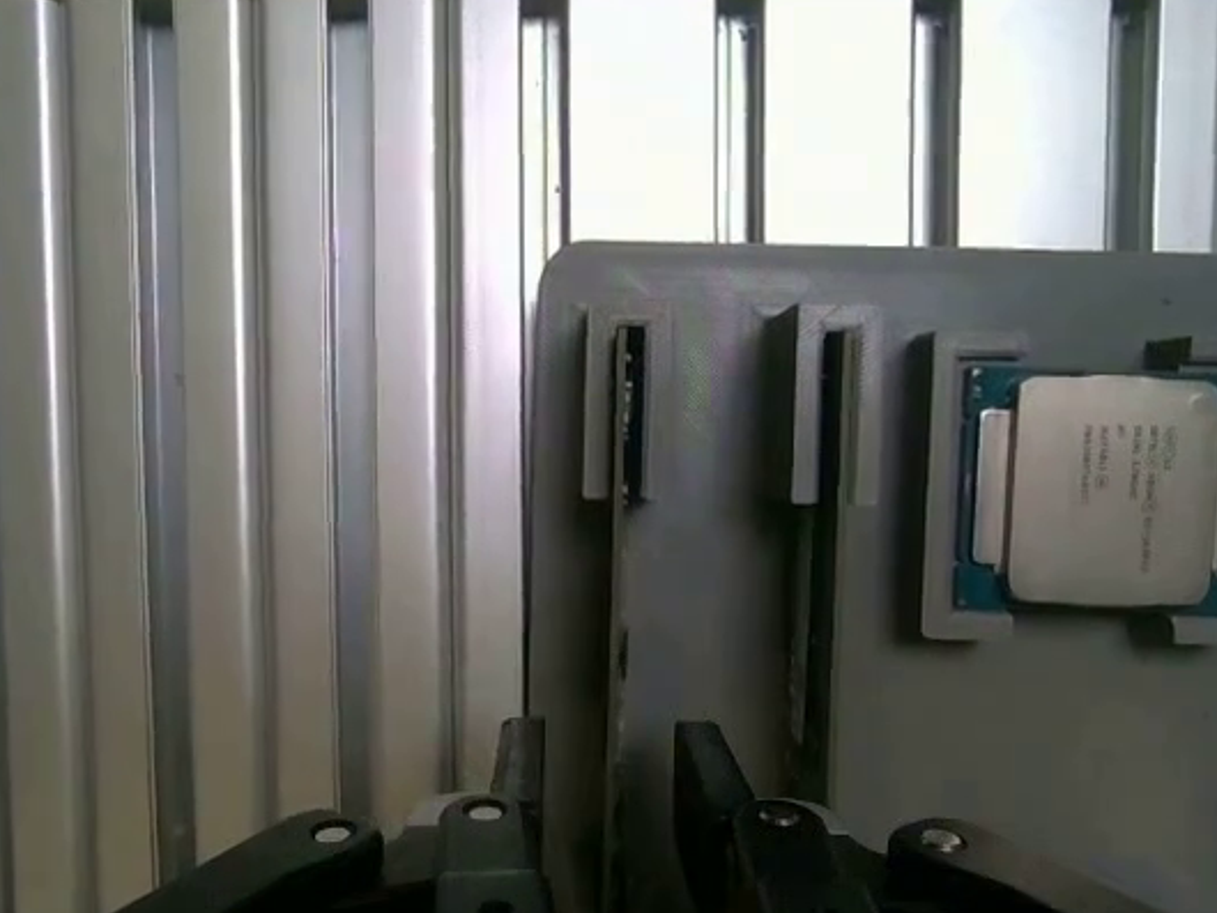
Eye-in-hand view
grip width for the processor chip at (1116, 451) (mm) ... 37
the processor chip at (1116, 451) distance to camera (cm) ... 16.3
